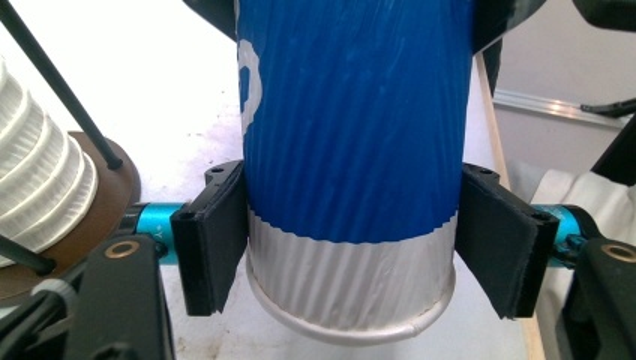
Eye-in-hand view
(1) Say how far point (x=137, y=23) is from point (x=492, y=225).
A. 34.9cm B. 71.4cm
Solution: A
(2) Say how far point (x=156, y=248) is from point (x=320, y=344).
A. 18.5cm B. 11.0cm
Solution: B
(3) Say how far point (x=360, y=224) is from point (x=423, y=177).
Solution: 1.7cm.
